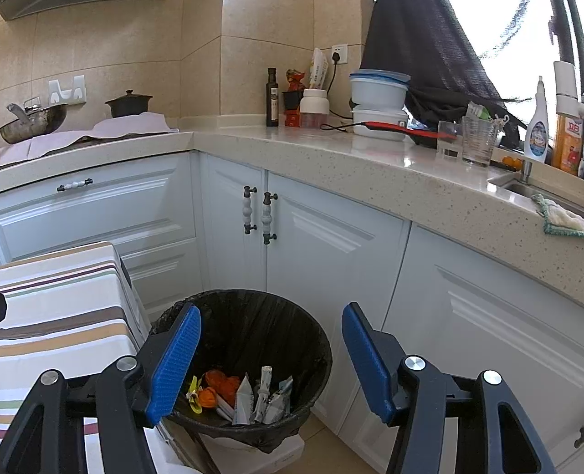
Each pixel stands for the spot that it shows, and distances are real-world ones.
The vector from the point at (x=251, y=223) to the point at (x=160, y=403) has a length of 63.2 centimeters.
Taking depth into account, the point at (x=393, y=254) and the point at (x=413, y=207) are 9.9 centimeters apart.
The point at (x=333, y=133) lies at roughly 79.7 centimeters from the camera.
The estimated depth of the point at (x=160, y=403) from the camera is 6.5 centimeters.
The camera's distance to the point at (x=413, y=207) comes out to 31.5 centimeters.
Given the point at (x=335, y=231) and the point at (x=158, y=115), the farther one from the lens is the point at (x=158, y=115).
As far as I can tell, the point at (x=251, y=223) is 68.8 centimeters from the camera.
